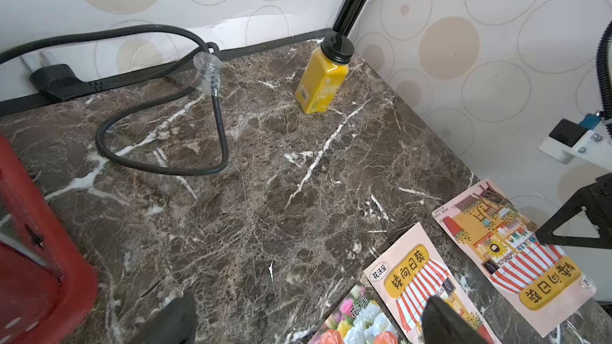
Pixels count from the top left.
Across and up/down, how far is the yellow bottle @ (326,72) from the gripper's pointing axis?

Right: 1.0 in / up: 1.2 in

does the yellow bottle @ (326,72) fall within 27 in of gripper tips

Yes

